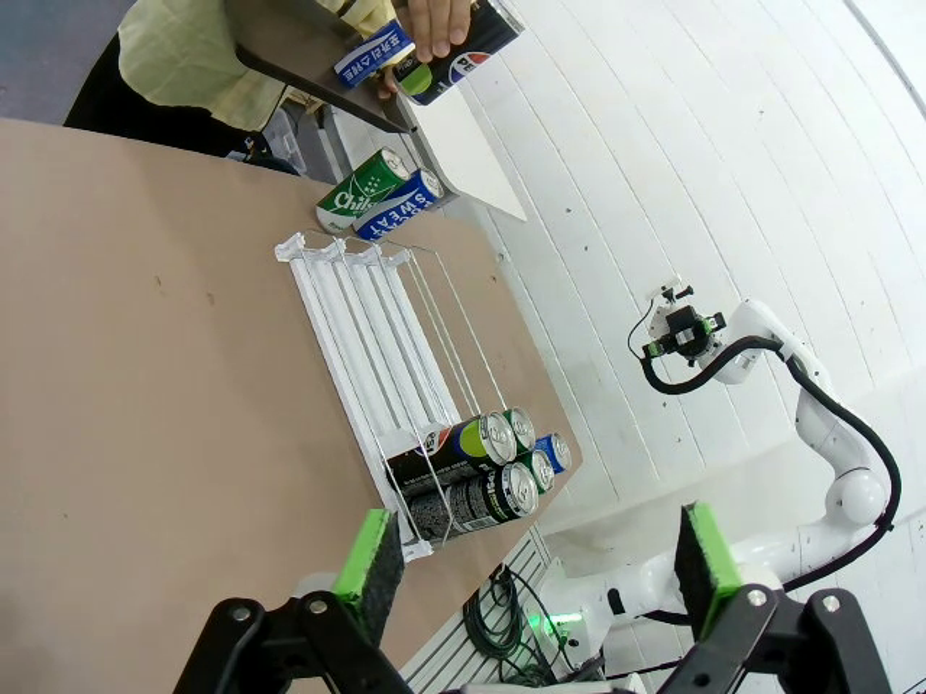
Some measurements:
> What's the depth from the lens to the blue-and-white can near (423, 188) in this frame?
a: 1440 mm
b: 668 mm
b
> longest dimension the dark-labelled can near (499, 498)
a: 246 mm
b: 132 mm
b
